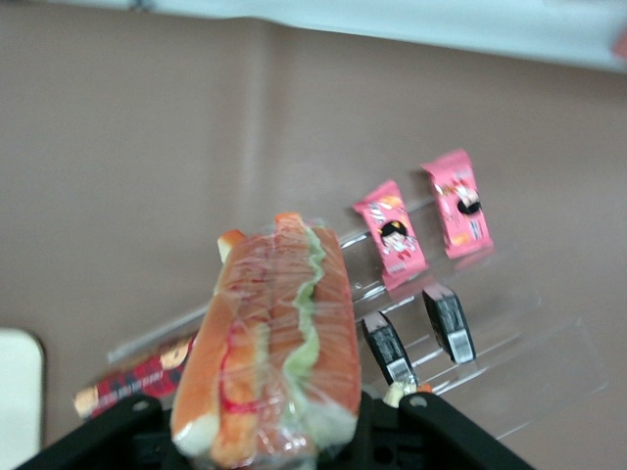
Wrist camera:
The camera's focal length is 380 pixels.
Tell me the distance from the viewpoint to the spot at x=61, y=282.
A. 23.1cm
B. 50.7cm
B. 50.7cm
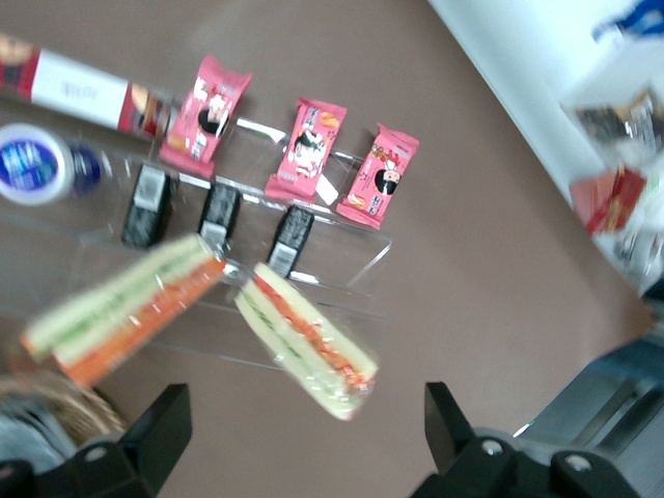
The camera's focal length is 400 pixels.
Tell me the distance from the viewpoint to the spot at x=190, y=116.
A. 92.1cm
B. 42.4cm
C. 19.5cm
B. 42.4cm
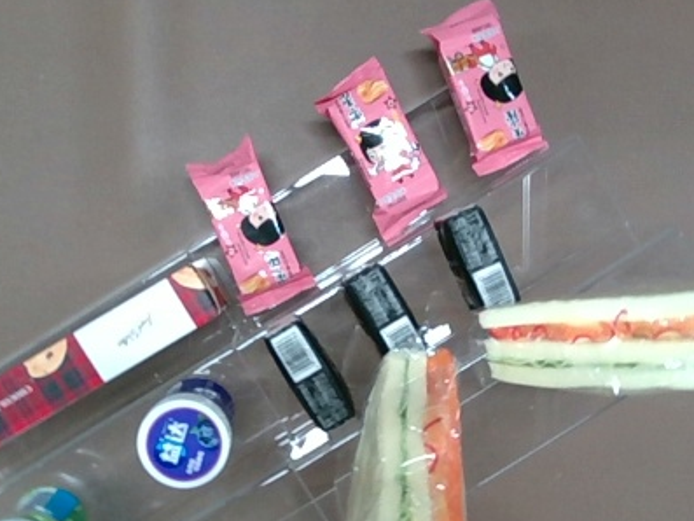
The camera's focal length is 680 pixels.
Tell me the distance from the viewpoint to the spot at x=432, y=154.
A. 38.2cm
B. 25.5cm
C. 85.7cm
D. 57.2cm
D. 57.2cm
